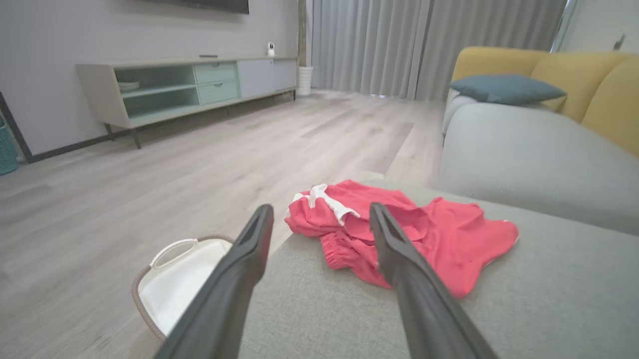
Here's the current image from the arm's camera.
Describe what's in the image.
Two dark gripper fingers point toward a crumpled red and white garment on a grey sofa, with a white basket to the left and a low TV cabinet, curtains and yellow sofa backrests behind.

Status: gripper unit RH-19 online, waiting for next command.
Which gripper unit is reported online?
RH-19

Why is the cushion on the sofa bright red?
It isn't red; the cushion is a dull blue.

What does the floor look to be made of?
Wood or wood-look planks

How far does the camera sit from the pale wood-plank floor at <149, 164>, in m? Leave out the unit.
1.4

